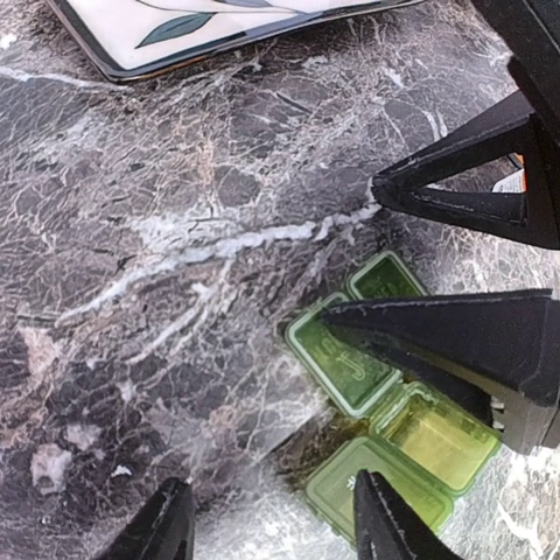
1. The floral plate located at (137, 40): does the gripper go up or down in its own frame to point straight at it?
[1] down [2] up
2
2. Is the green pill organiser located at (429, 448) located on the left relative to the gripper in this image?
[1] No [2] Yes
1
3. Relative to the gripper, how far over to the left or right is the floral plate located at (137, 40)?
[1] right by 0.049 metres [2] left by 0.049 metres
2
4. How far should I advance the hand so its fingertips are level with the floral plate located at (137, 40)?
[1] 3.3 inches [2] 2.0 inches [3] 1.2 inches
1
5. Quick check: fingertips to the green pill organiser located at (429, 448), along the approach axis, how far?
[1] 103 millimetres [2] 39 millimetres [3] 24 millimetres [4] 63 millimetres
3
